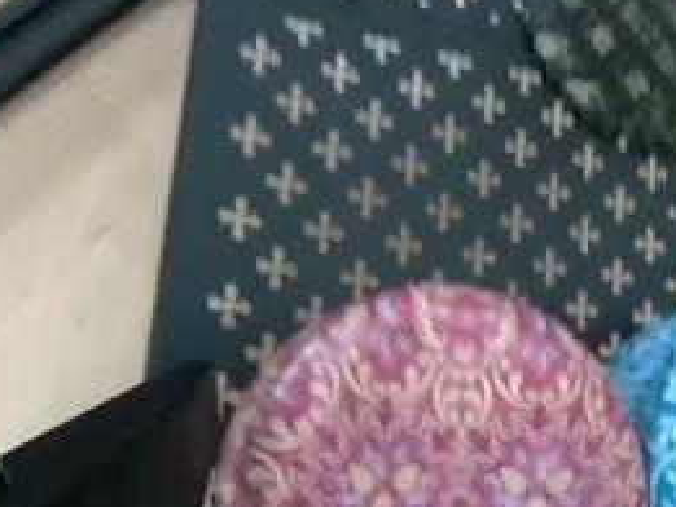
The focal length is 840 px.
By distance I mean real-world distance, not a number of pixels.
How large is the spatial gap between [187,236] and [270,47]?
40 mm

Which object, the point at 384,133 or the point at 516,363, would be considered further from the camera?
the point at 384,133

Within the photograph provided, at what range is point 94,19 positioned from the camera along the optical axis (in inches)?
11.09

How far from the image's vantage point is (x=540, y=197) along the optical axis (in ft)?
0.564

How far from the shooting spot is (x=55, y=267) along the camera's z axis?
0.276 meters

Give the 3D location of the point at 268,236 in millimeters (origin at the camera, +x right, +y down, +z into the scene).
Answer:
(-13, -3, 156)

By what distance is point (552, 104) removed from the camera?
17.6 cm

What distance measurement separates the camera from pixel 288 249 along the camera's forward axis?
0.157 m

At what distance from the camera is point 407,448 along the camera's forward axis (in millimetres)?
115

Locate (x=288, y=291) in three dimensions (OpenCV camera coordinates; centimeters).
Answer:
(-0.9, 0.7, 15.6)

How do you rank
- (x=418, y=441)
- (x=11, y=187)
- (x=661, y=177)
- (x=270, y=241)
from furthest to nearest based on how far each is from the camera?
(x=11, y=187), (x=661, y=177), (x=270, y=241), (x=418, y=441)

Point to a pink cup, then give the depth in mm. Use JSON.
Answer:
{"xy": [433, 492], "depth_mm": 115}

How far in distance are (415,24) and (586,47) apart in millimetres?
36

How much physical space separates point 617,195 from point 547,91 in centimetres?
2.7

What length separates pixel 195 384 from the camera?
98 mm

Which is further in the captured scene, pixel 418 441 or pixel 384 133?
pixel 384 133

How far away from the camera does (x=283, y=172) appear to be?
0.521 ft

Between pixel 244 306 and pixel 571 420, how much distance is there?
0.062 metres
